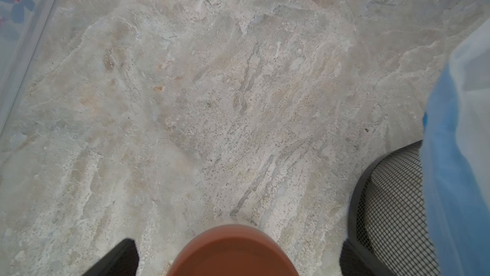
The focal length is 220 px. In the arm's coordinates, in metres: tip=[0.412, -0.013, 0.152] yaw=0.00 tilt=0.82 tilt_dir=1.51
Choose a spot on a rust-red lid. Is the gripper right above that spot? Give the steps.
Rust-red lid: pixel (233, 272)
Going straight down, the gripper lands at: (237, 240)
Offset right in the picture ≈ -0.002 m
Offset up in the picture ≈ -0.015 m
Picture right, in the arm's axes = (cos(yaw), sin(yaw)) = (cos(0.00), sin(0.00)) = (1.000, 0.000)
Picture up, in the arm's axes = (-sin(yaw), cos(yaw)) = (0.000, 1.000)
Move = offset right × picture right + offset up × picture up = -0.002 × (1.000, 0.000) + (-0.015) × (0.000, 1.000) = (-0.002, -0.015) m
New position = tip + move = (0.412, -0.013) + (-0.002, -0.015) = (0.410, -0.028) m
Distance to move = √((-0.002)² + (-0.015)²) = 0.015 m
Lined up (within 0.02 m)? 0.015 < 0.02, so yes
